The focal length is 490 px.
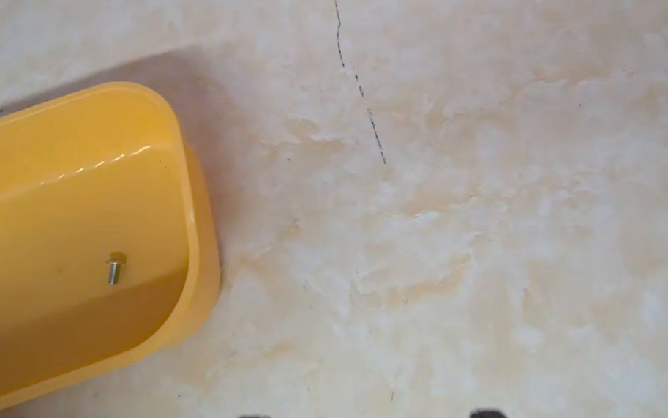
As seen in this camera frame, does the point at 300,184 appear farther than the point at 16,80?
No

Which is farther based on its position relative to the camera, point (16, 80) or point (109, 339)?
point (16, 80)

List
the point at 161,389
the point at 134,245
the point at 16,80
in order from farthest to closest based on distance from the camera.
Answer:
the point at 16,80, the point at 134,245, the point at 161,389

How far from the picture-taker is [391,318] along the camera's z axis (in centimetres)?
32.1

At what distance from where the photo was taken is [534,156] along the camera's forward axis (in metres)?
0.334

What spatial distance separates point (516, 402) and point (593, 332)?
0.204 ft

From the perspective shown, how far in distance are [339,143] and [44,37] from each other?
0.278 m

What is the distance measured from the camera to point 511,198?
32.9 centimetres

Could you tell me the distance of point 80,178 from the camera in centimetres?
37.9

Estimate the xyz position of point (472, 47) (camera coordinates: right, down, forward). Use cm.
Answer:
(10.6, -11.6, 36.3)

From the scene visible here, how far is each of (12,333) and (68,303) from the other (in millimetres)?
41

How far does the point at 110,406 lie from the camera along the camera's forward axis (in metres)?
0.336

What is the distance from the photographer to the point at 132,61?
0.408 metres

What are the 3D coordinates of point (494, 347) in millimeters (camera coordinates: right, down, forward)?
(101, 79, 307)

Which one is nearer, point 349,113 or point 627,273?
point 627,273

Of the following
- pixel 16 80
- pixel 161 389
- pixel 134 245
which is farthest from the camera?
pixel 16 80

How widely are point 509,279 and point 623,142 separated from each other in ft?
0.398

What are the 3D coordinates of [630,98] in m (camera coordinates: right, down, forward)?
(0.211, -0.074, 0.334)

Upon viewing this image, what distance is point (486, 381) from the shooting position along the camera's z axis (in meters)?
0.302

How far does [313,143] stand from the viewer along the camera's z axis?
1.190 feet

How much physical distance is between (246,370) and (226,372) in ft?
0.043

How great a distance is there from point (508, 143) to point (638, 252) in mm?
104

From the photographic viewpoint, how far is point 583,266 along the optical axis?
12.21 inches
